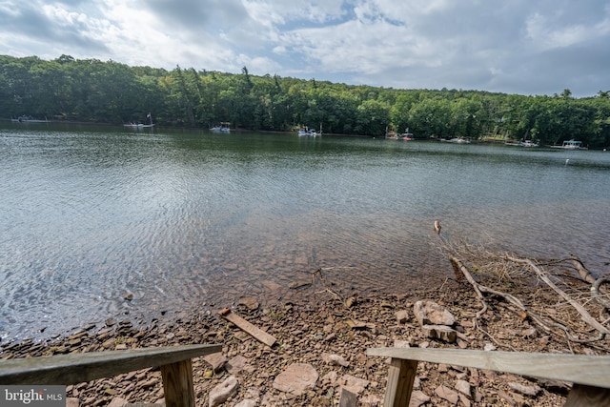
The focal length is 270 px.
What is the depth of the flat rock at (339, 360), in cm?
471.1
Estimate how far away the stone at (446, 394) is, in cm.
400.0
